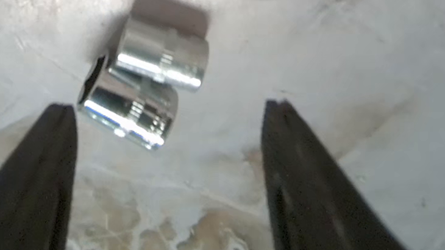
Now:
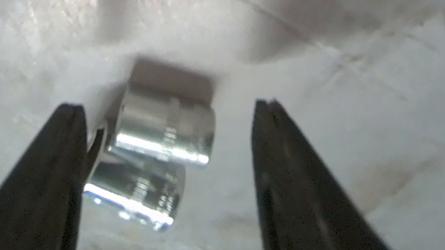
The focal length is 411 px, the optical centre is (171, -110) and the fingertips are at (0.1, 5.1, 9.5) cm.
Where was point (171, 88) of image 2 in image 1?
[170, 20]
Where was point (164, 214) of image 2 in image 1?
[156, 135]
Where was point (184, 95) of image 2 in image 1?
[181, 27]
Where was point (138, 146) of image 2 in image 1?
[137, 66]
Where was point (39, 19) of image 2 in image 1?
out of view
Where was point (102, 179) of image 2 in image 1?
[101, 98]
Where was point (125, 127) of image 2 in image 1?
[126, 49]
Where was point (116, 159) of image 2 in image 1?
[115, 83]
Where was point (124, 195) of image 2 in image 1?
[120, 113]
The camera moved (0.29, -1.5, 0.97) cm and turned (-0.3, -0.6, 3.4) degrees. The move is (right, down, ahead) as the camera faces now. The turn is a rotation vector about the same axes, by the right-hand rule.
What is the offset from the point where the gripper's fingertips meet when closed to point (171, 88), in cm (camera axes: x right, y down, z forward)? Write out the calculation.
In image 1: (170, 20)
Lens distortion: small
Without the rotation = (170, 20) rotated by (0.3, 0.6, -3.4) degrees = (182, 17)
Disparity in y = 17 − 88 = -71 px
Pixels from centre = 17 − (-110) = 127 px
Depth = (focal length × move down − pixels from centre × move ahead) / disparity = (411 × (-1.5) − 127 × 0.97) / (-71) = (-616.5 − 123.19) / (-71) = -739.69 / (-71) = 10.4 cm
Right of the camera ≈ 0.0 cm
Down from the camera ≈ 4.7 cm
Offset = (right, down, depth) − fingertips = (0.0, 4.7, 10.4) − (0.1, 5.1, 9.5) = (-0.1, -0.4, 0.9) cm
Between the fingers? maybe
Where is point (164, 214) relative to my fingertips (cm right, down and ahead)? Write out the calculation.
In image 1: (156, 135)
Lens distortion: small
Without the rotation = (156, 135) rotated by (0.3, 0.6, -3.4) degrees = (175, 132)
Disparity in y = 132 − 214 = -82 px
Pixels from centre = 132 − (-110) = 242 px
Depth = (focal length × move down − pixels from centre × move ahead) / disparity = (411 × (-1.5) − 242 × 0.97) / (-82) = (-616.5 − 234.74) / (-82) = -851.24 / (-82) = 10.4 cm
Right of the camera ≈ -0.2 cm
Down from the camera ≈ 7.7 cm
Offset = (right, down, depth) − fingertips = (-0.2, 7.7, 10.4) − (0.1, 5.1, 9.5) = (-0.3, 2.6, 0.9) cm
Between the fingers? no
